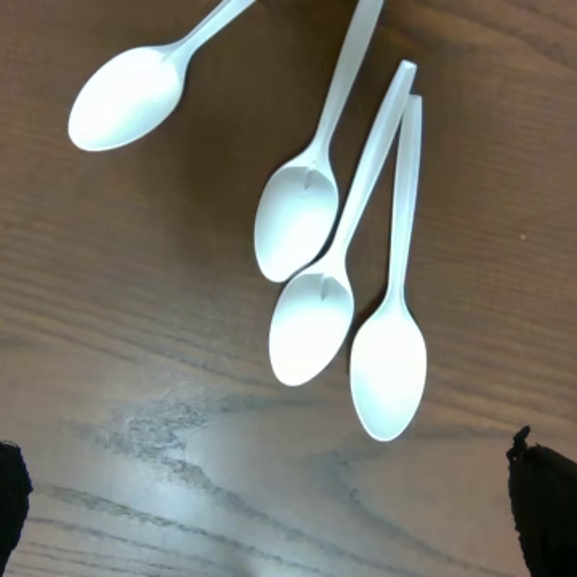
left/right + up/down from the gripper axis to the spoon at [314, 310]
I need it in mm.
Move the gripper 26 mm to the right and 49 mm down.
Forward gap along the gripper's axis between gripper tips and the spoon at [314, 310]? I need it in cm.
About 15.4 cm, forward only.
